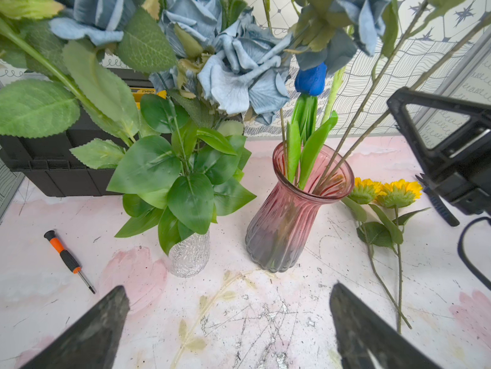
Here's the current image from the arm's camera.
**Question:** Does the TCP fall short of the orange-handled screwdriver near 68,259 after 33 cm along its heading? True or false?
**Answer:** false

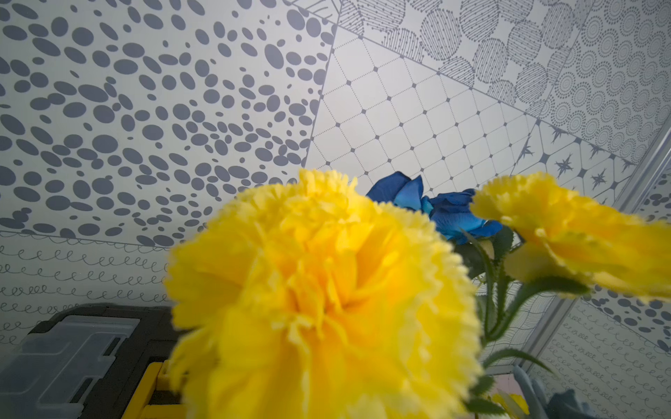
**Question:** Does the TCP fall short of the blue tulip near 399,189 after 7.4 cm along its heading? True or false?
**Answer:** true

